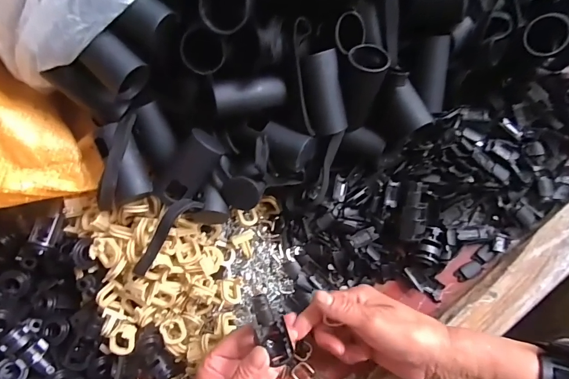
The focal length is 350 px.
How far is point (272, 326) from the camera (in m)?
0.265
